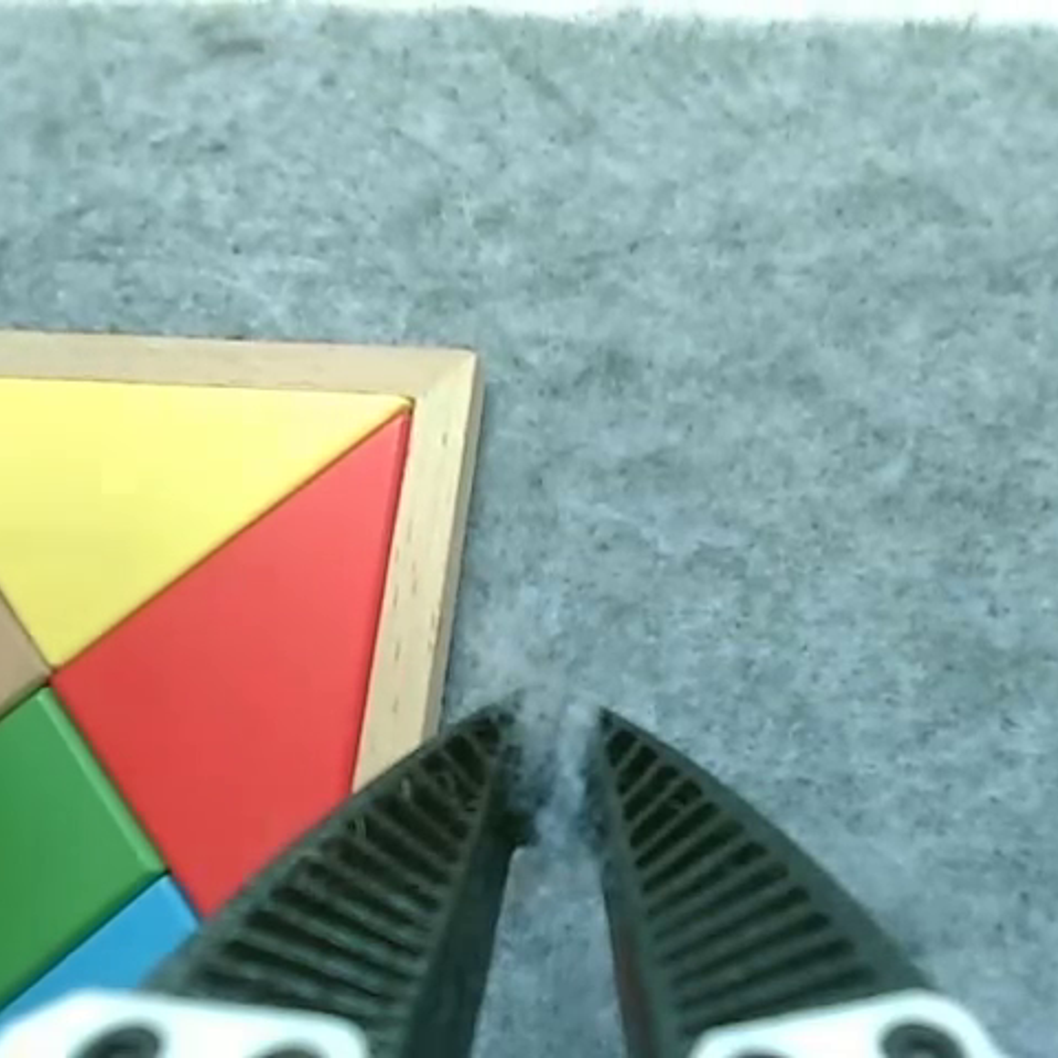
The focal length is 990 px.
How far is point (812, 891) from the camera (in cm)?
9.3
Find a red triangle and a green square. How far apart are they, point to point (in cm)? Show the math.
Red triangle: at (221, 704), depth ≈ 15.0 cm
Green square: at (18, 847), depth ≈ 14.4 cm
Gap in the image plane ≈ 3.3 cm
Depth gap = 15.0 - 14.4 = 0.6 cm
Distance = √(gap in the image plane² + depth gap²) = √(3.3² + 0.6²) = 3.4 cm
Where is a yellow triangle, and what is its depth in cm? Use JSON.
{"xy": [89, 490], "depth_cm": 16.2}
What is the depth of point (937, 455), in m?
0.168
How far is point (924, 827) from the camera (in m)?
0.149
